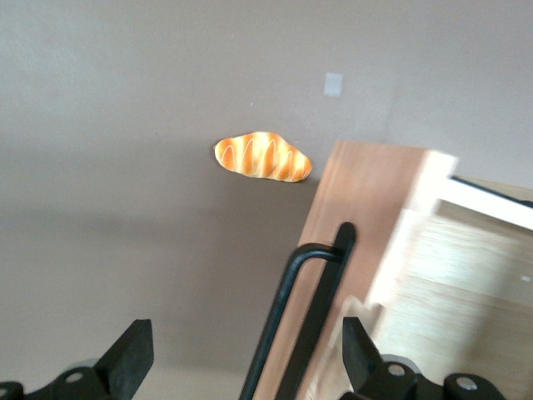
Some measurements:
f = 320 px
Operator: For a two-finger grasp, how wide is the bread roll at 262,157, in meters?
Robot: Roughly 0.061 meters.
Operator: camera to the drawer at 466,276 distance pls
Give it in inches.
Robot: Maybe 12.0 inches.
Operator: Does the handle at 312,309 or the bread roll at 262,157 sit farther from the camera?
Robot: The bread roll is farther.
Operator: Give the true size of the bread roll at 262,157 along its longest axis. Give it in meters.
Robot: About 0.133 meters, I think.
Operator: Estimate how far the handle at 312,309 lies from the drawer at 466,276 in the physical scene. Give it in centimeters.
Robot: I get 17.8 centimeters.
